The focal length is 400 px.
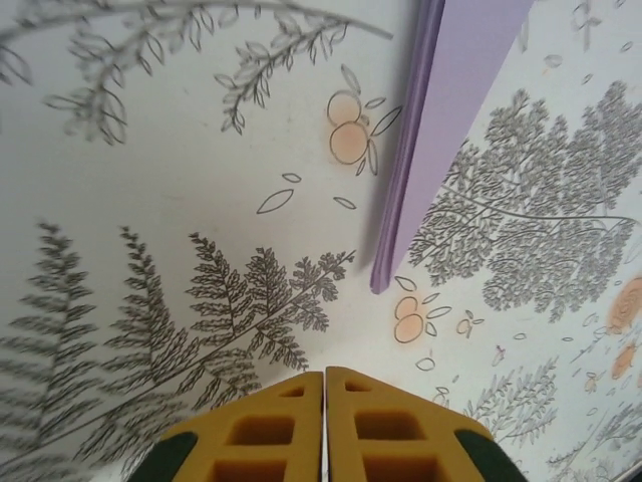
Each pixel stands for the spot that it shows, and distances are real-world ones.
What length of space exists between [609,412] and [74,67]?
0.930ft

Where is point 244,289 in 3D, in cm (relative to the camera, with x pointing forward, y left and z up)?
(9.0, 1.7, -1.1)

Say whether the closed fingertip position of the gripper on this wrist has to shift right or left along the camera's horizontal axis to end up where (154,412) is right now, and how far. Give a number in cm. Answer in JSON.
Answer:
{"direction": "left", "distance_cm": 3.8}

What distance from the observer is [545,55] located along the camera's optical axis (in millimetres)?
115

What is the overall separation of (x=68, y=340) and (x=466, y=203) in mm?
106

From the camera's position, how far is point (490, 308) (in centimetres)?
13.7

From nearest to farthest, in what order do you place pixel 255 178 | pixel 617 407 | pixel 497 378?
pixel 255 178 → pixel 497 378 → pixel 617 407

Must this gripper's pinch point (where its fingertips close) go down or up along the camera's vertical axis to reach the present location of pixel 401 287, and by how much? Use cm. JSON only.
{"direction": "up", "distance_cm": 2.2}

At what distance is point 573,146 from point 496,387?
0.09m

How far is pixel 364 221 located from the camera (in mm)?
101

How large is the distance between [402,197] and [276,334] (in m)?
0.05

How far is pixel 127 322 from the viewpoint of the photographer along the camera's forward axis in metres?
0.08

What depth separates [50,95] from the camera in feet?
0.21

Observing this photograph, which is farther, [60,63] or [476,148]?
[476,148]

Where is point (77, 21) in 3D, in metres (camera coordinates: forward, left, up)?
(0.063, 0.038, 0.035)

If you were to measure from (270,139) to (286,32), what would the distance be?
0.069ft

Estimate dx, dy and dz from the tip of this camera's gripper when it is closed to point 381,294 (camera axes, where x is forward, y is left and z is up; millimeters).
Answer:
(17, -16, 20)

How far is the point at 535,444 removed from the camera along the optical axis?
0.609ft

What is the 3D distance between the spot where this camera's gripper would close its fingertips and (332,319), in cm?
1.8

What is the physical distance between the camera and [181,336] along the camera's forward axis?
8.6 cm

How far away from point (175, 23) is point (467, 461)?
0.08 metres

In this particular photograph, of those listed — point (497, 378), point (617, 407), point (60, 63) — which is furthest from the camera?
point (617, 407)

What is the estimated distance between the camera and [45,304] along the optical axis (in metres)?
0.07

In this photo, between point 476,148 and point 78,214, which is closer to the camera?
point 78,214

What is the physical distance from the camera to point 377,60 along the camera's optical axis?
90 mm

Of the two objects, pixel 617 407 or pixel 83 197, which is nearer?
pixel 83 197

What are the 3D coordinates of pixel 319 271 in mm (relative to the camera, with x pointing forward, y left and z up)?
(99, -1, -8)
